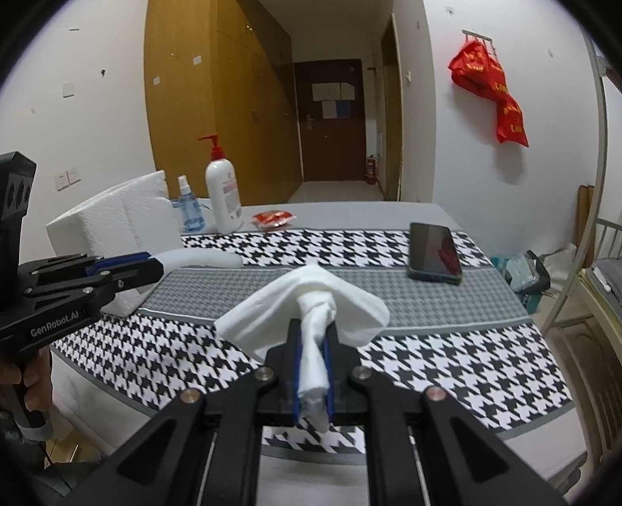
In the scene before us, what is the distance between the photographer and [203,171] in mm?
1452

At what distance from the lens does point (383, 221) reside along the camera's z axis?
46.0cm

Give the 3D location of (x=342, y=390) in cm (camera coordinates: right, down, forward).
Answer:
(1.0, 4.3, 6.7)

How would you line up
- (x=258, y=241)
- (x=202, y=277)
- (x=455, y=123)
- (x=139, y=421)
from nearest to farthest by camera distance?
(x=139, y=421), (x=202, y=277), (x=258, y=241), (x=455, y=123)

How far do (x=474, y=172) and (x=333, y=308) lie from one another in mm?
1431

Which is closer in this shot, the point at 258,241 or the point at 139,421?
the point at 139,421

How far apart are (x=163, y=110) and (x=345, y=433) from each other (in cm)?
189.4

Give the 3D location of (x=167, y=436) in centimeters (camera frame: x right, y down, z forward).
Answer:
(-4.0, 5.1, 4.4)

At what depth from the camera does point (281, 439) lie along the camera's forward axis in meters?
0.138

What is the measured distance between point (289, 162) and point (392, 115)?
1.459 metres

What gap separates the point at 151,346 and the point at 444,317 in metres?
0.331

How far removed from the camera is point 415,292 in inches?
10.65

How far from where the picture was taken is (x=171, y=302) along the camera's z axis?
29.0 centimetres

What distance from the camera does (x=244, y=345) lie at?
125 millimetres

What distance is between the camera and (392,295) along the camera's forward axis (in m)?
0.273

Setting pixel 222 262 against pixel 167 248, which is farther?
pixel 167 248

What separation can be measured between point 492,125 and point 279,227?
1.346 m

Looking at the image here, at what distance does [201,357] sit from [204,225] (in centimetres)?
38.2

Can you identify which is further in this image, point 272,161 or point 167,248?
point 272,161

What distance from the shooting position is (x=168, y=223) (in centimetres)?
34.7

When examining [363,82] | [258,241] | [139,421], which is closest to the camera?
[139,421]

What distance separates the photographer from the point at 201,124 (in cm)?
128.7

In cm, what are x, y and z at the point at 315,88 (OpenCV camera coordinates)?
(6.3, -256.1, 315.5)
